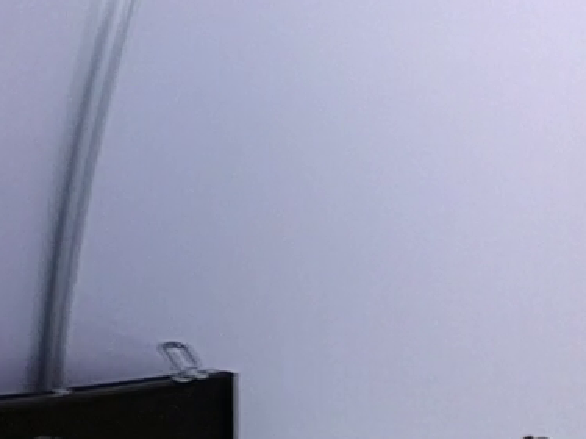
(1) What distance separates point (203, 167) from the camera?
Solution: Roughly 52.2 cm from the viewpoint.
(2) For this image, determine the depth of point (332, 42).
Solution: It's 49.8 cm away.
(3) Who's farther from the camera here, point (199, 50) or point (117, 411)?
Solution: Point (199, 50).
